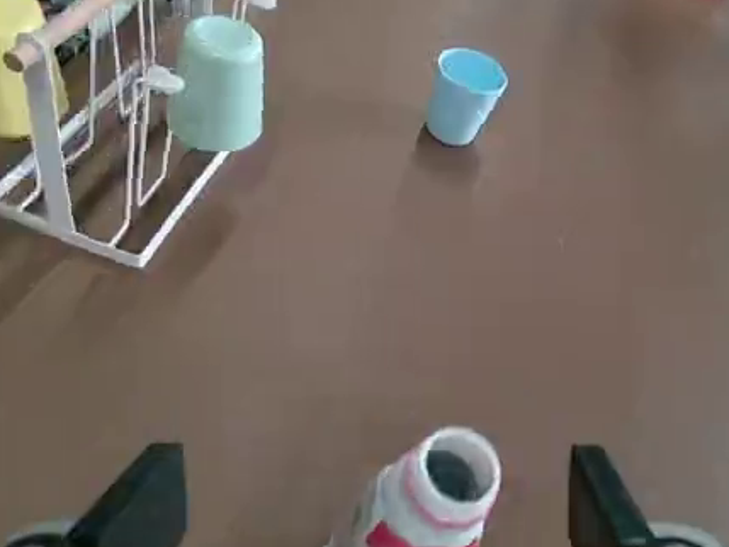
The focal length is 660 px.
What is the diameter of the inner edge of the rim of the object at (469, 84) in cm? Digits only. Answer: 7
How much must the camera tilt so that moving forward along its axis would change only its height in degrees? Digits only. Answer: 41
